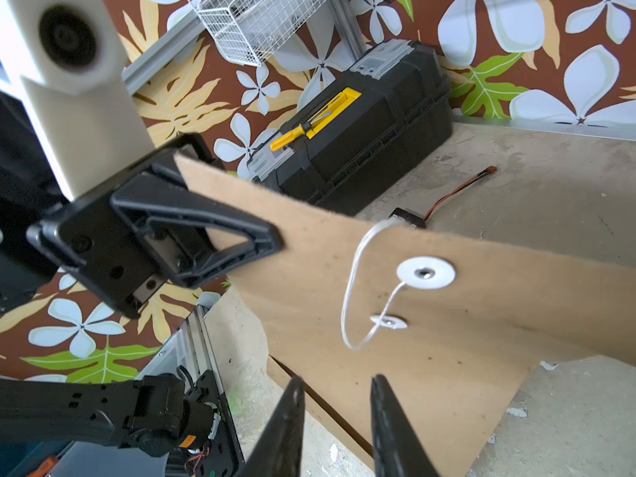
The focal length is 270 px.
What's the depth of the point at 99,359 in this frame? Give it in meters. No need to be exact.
0.65 meters

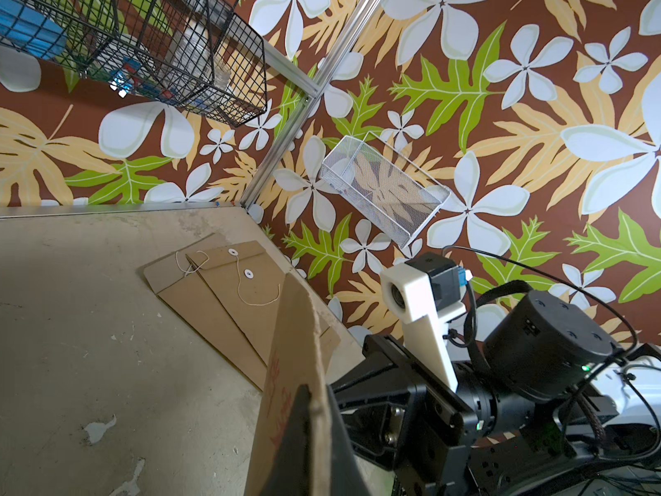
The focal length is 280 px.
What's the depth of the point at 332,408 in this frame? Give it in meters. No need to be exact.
0.08 meters

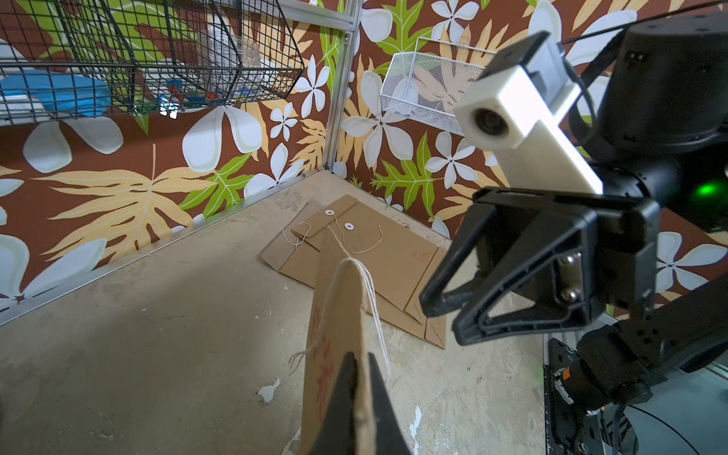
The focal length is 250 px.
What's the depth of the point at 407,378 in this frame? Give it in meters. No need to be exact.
0.41 meters

